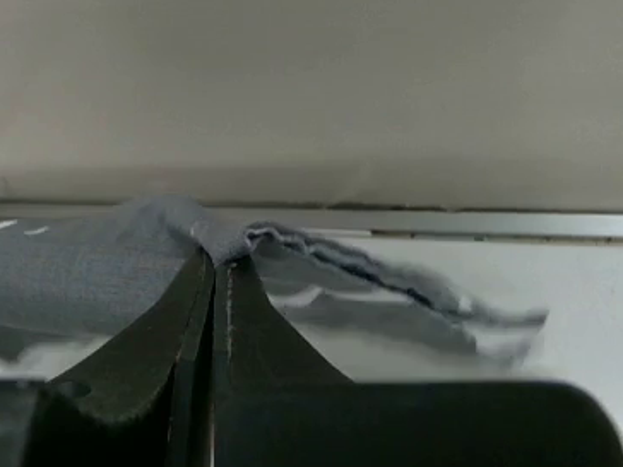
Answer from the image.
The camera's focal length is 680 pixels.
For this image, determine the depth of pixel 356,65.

It's about 49.5 centimeters away.

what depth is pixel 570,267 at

About 57.3 centimeters from the camera.

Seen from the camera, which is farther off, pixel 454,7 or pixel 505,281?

I'd go with pixel 505,281.

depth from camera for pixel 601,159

It's 53.3 centimeters away.

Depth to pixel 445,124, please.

Around 53.4 centimeters.

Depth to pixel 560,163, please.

Roughly 54.8 centimeters.

